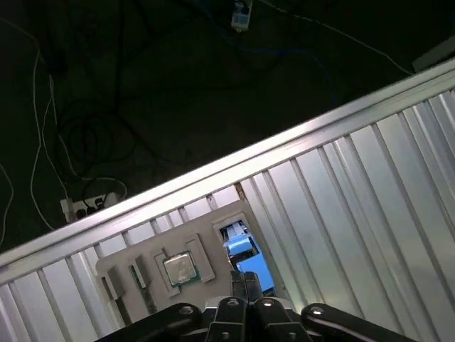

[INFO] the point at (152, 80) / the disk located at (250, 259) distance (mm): 1158
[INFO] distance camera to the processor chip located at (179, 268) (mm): 343
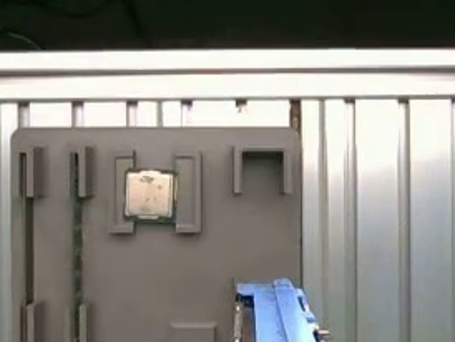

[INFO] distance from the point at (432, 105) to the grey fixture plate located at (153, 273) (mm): 238
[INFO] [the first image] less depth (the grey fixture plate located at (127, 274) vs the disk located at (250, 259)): disk
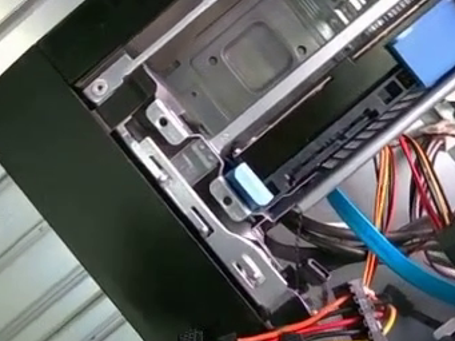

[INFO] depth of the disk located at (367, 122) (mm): 193
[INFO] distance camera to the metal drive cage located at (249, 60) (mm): 338
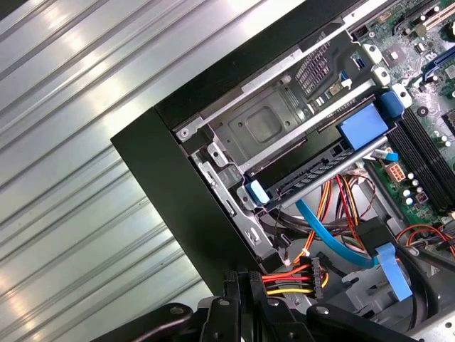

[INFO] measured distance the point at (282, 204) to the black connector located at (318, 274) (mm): 52
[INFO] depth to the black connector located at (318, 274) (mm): 168
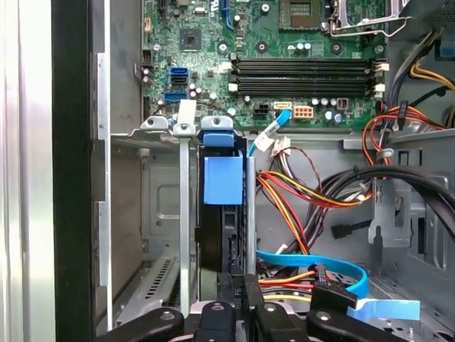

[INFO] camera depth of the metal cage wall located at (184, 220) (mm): 170
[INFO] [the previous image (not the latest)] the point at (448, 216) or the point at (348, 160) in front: point at (348, 160)
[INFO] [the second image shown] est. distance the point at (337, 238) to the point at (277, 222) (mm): 47
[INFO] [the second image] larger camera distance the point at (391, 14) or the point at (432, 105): point at (391, 14)
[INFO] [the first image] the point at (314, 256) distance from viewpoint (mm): 367
